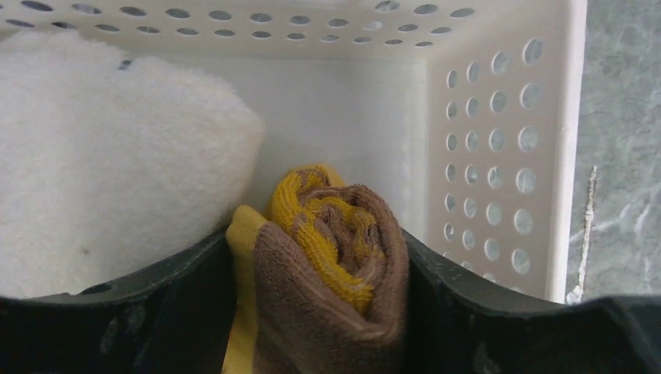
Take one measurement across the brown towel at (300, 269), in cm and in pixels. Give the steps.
True size ≈ 5.4 cm
Edges: (236, 269), (407, 271)
Apparent size = sqrt((407 - 236)^2 + (271 - 269)^2) = 171 px
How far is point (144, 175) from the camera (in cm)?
9.7
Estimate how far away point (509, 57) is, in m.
0.121
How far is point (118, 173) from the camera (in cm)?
9.5
